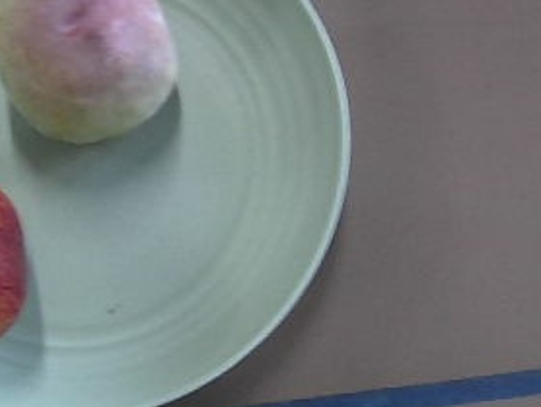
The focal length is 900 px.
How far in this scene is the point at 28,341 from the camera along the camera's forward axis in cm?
36.6

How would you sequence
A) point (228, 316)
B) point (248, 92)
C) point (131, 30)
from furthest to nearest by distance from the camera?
point (248, 92) → point (228, 316) → point (131, 30)

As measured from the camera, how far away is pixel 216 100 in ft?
1.28

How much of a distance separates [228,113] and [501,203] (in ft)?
0.40

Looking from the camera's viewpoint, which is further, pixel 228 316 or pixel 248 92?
pixel 248 92

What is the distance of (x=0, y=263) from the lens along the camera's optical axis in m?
0.32

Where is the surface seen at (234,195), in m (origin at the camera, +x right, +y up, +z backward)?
(-0.015, 0.003, -0.381)

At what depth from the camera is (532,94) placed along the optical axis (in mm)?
402

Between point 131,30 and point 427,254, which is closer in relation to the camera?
point 131,30

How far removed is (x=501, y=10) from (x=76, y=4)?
19.0 cm

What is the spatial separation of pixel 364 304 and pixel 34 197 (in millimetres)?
148

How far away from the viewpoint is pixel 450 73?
0.40m

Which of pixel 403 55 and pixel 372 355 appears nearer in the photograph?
pixel 372 355

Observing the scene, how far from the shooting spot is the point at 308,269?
0.35 m

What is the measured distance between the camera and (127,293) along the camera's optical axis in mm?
374

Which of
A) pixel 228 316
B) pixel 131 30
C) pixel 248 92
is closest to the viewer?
pixel 131 30

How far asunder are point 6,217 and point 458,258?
0.19m

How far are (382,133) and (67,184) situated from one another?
0.14 meters

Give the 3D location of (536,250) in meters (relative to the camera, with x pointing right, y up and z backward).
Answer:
(0.110, -0.020, -0.389)

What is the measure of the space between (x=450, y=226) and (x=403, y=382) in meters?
0.07

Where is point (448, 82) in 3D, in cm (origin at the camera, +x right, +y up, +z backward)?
(7.6, 5.2, -40.2)

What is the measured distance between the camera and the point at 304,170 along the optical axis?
0.37 m

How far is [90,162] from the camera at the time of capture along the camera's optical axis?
0.39 meters
